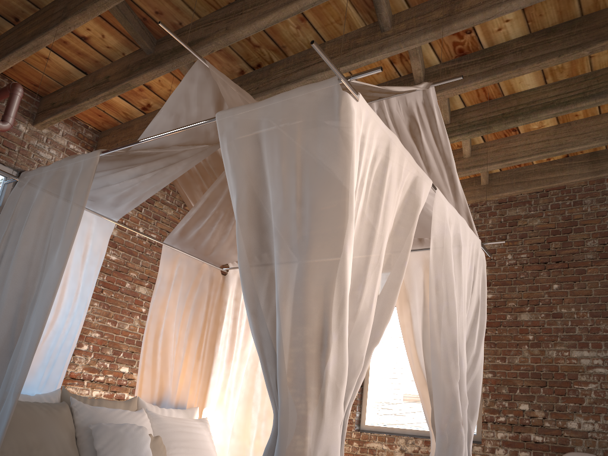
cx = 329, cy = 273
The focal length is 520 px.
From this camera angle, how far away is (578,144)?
4359 mm

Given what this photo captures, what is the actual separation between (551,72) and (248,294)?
3195mm

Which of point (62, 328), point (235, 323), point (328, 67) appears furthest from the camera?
point (235, 323)

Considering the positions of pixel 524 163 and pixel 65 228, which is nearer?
pixel 65 228

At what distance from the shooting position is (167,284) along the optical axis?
3991 millimetres

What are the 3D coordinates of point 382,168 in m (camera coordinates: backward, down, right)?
(-2.14, -0.43, 0.21)

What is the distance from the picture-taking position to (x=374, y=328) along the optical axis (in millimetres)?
2039

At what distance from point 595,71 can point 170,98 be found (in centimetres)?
305

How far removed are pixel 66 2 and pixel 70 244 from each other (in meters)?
1.91

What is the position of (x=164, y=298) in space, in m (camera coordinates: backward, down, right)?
(-3.96, 0.19, -1.25)

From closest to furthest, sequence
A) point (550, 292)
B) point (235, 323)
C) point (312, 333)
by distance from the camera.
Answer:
point (312, 333) → point (235, 323) → point (550, 292)

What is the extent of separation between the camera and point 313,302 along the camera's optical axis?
1.74m

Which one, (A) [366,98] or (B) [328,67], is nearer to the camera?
(A) [366,98]

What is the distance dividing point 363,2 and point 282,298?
2474mm

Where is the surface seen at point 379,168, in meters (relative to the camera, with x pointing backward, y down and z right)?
(-2.14, -0.43, 0.20)

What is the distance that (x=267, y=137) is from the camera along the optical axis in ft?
6.75

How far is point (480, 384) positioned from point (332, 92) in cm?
187

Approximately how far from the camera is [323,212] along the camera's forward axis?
182cm

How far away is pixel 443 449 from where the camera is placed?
2827 mm

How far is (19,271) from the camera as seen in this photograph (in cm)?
267

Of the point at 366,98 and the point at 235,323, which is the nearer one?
the point at 366,98

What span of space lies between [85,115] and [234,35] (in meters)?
2.15

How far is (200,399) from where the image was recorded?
4.28 m
